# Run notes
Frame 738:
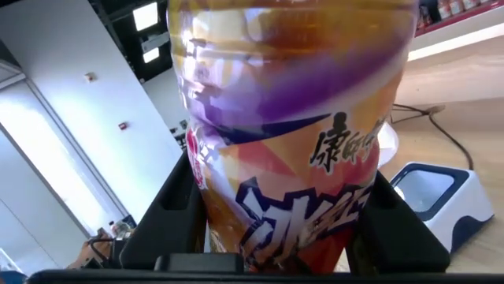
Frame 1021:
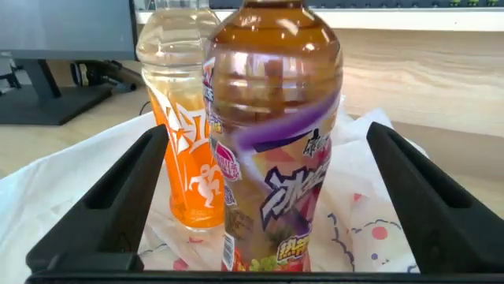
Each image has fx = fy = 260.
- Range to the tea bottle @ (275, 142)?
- 4.0 in
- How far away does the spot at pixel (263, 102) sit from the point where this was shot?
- 3.7 in
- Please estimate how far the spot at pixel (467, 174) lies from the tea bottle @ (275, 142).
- 13.4 in
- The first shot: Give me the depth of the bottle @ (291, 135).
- 2.4 in
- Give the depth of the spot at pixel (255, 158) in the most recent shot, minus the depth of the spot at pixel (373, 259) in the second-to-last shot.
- 1.4 in
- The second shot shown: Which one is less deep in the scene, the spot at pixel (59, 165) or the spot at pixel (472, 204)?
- the spot at pixel (472, 204)
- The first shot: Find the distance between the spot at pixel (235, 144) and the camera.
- 2.5 in
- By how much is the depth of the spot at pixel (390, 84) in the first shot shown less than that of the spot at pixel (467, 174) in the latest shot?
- 10.1 in
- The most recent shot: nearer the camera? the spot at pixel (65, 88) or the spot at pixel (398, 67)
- the spot at pixel (398, 67)
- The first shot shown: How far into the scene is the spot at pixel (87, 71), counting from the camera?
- 102.2 in
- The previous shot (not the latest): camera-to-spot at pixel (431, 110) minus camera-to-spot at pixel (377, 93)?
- 23.2 in
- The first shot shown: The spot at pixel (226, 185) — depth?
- 2.8 in
